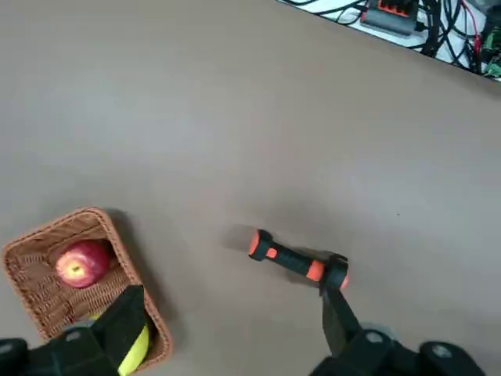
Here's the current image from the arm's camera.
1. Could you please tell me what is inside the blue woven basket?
The basket is brown, not blue.
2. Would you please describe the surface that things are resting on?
They are resting on a plain, smooth, greyish-beige surface.
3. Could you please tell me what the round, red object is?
An apple.
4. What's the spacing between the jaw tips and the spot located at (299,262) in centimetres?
approx. 36.6 cm
